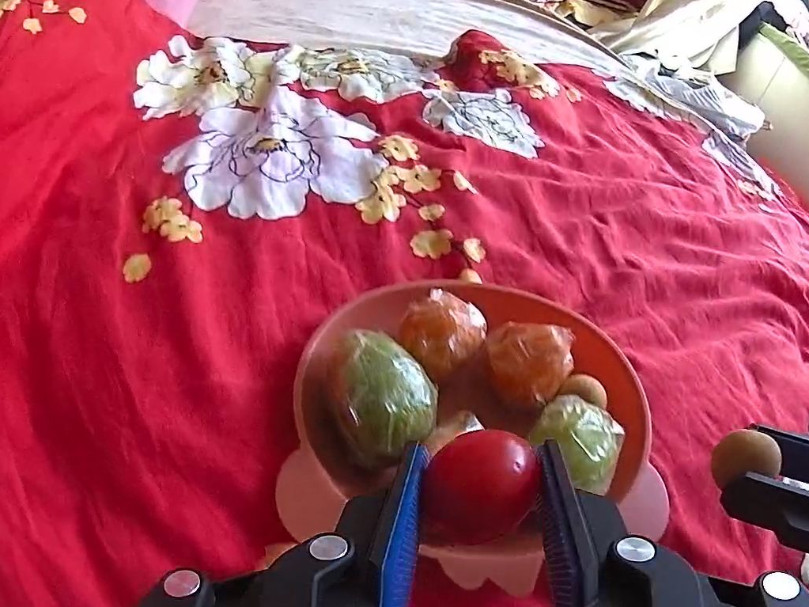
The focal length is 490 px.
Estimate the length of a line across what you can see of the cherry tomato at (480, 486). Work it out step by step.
Real span ≈ 2.7 cm
Endpoints: (480, 430), (480, 543)
Span in the image = 543 - 430 = 113 px
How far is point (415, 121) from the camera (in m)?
0.346
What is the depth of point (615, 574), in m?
0.074
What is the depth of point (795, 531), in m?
0.118
